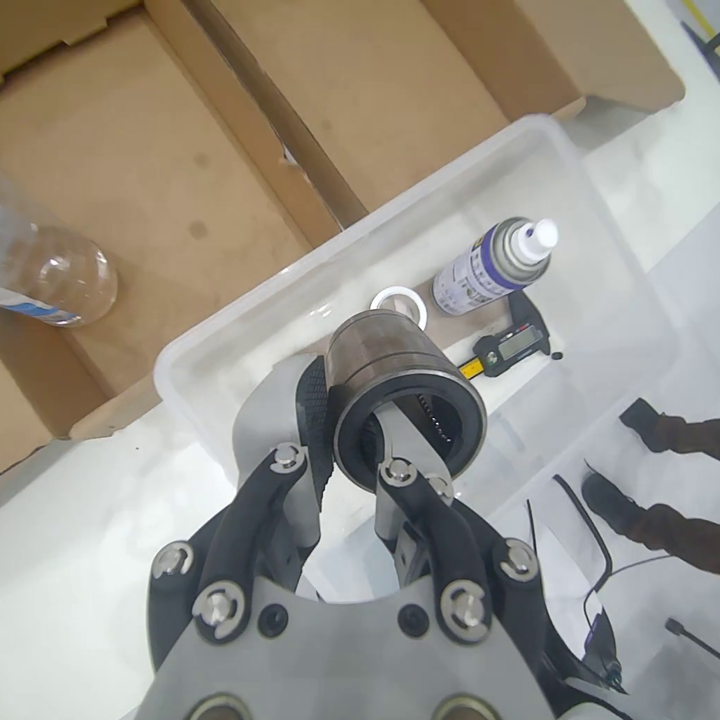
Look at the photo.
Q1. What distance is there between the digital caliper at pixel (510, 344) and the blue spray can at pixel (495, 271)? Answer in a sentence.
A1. The distance of the digital caliper from the blue spray can is about 4.1 in.

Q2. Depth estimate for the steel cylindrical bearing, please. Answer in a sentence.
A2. In camera coordinates, the steel cylindrical bearing has a depth of 4.6 in.

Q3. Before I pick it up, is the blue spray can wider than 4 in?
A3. No.

